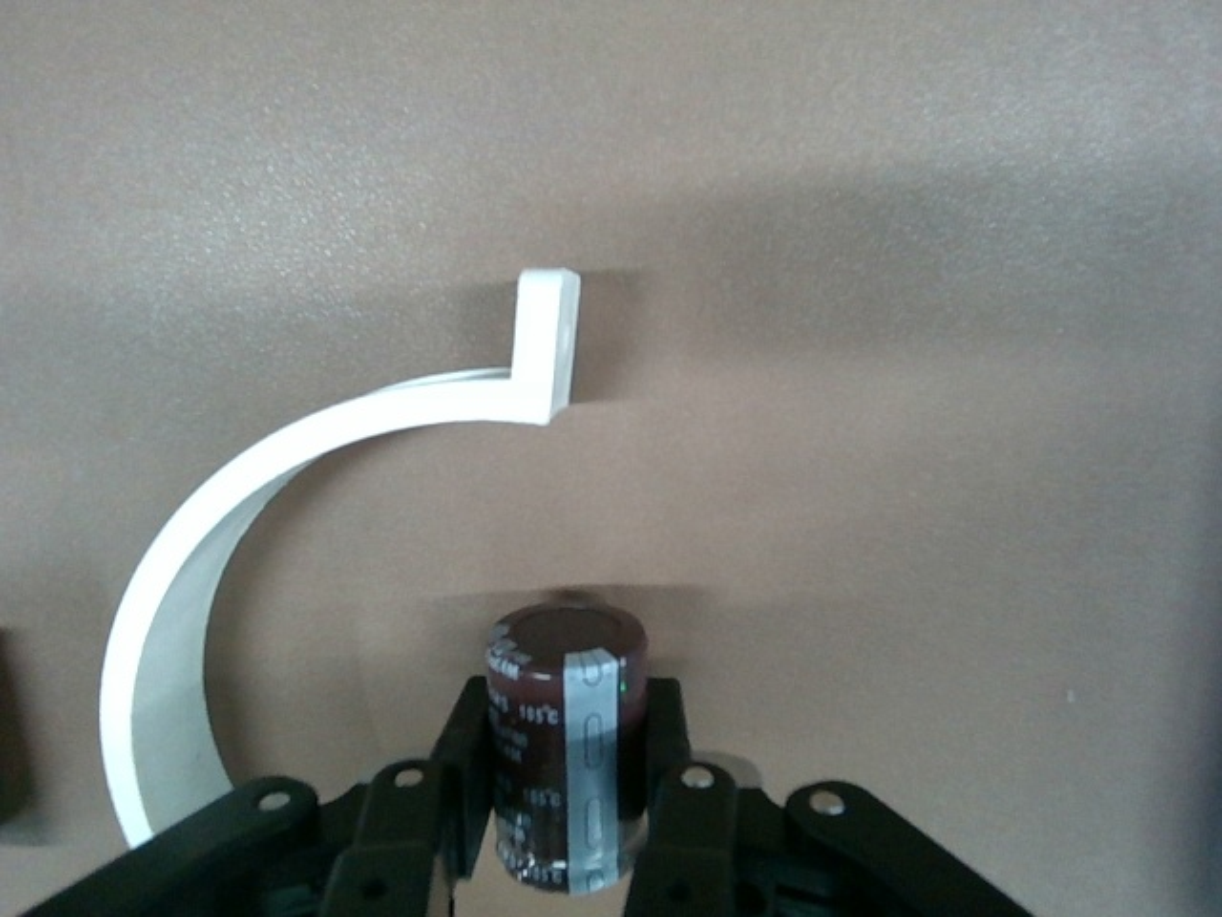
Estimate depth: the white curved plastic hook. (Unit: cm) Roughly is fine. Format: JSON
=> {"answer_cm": 15}
